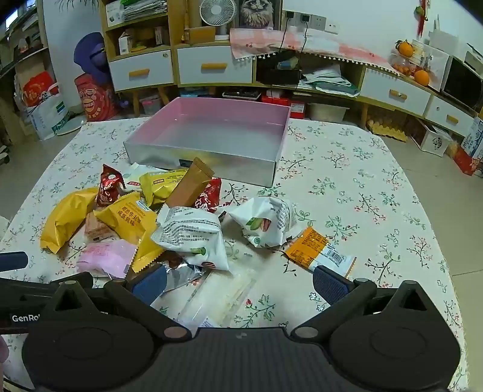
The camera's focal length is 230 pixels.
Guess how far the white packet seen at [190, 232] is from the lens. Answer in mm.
199 millimetres
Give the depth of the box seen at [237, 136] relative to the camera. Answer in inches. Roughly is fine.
16 inches
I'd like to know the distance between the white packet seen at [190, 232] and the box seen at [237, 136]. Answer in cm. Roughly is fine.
26 centimetres
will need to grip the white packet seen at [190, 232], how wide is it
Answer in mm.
63 millimetres
